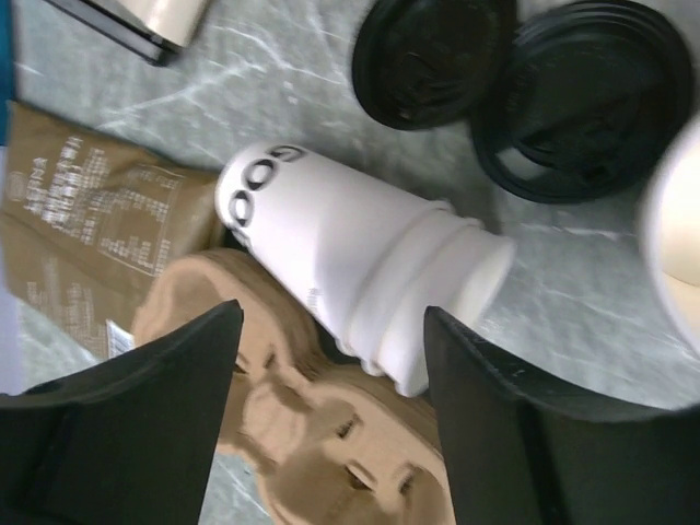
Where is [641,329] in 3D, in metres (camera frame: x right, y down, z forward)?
(0.145, 0.032, 0.209)

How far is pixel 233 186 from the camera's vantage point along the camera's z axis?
0.744 ft

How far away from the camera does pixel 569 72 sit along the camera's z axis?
20.4 cm

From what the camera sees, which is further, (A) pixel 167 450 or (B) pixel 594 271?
(B) pixel 594 271

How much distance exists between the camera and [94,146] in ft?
1.127

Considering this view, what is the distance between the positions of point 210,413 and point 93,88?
0.357 meters

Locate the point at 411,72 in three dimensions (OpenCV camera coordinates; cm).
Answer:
(3.4, -10.3, 22.8)

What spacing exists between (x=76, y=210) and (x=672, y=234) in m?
0.380

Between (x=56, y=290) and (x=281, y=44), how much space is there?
0.941 feet

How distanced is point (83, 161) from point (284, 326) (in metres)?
0.246

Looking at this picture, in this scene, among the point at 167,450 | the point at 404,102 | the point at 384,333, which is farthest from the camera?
the point at 404,102

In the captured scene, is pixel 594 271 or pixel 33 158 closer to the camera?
pixel 594 271

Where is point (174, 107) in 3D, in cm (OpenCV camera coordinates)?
(-13.3, -12.0, 32.4)

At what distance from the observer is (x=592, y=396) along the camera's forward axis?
0.076m

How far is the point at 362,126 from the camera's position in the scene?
26.0cm

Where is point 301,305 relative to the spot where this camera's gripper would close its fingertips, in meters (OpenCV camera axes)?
(-0.021, 0.005, 0.095)

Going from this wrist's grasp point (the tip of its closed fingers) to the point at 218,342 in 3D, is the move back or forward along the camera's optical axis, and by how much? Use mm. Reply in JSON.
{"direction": "back", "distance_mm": 21}

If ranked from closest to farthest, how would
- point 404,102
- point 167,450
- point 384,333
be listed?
point 167,450 → point 384,333 → point 404,102

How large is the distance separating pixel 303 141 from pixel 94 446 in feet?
0.785

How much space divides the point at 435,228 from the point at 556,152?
82mm

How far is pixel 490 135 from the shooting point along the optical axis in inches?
8.63

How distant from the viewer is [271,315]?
0.224 metres

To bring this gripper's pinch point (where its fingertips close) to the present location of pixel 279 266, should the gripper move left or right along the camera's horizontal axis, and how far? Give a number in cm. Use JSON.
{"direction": "left", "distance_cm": 2.8}

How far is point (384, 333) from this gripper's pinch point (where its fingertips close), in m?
0.035

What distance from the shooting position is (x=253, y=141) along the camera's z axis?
0.973ft

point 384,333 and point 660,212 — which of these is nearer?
point 660,212

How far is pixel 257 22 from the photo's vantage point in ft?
0.931
